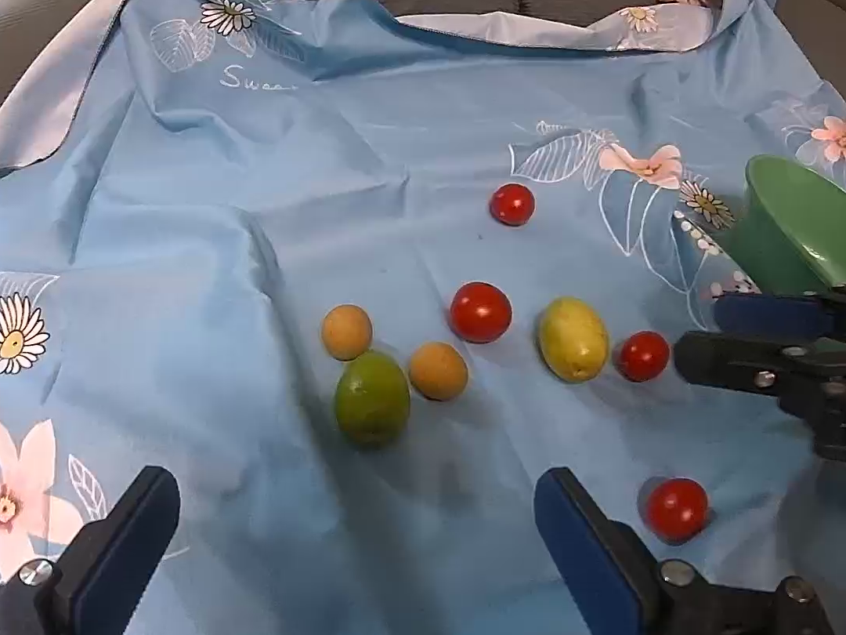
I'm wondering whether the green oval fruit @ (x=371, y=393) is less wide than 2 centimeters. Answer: nope
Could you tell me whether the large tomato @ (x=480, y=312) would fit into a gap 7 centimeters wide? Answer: yep
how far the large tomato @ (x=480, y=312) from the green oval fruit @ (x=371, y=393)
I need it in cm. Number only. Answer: 7.4
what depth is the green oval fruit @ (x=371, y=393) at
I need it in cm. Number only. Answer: 19.7
